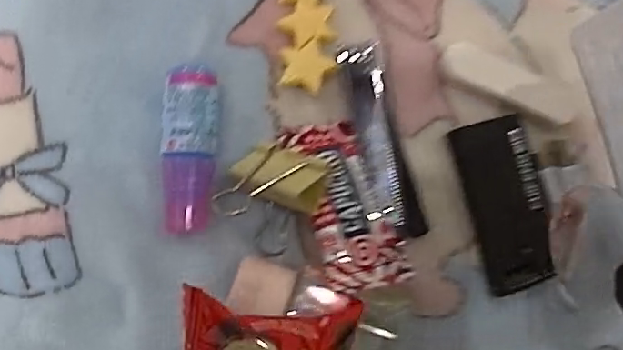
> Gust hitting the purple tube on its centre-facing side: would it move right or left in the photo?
Left
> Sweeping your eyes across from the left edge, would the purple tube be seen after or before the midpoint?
Before
